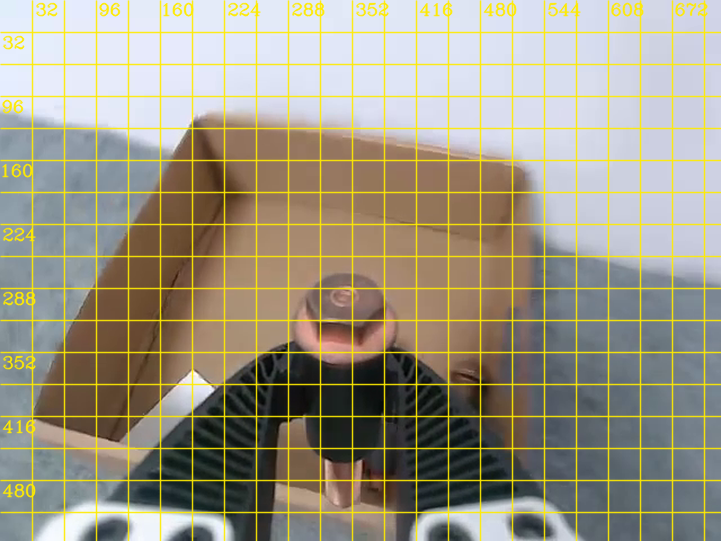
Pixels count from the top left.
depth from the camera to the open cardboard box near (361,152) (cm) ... 29.0
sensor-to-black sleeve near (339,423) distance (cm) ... 11.7
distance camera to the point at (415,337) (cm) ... 29.4
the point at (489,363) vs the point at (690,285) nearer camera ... point at (489,363)
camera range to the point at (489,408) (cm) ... 25.2
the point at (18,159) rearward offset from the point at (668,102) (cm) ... 11.2
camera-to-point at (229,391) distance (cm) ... 10.3
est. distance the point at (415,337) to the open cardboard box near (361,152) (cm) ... 11.1
